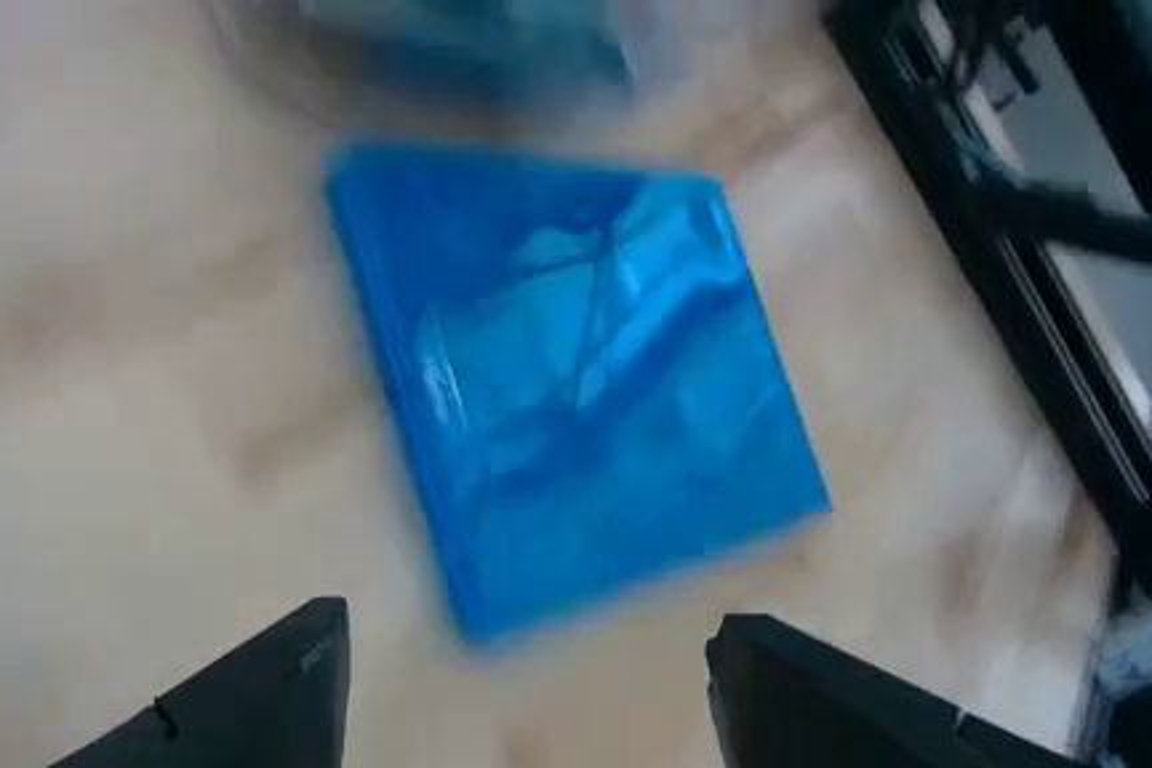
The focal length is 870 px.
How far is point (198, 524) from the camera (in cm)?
21.2
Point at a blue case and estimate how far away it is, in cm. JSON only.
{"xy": [612, 457], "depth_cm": 30.8}
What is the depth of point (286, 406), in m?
0.236
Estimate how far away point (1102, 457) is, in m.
0.542
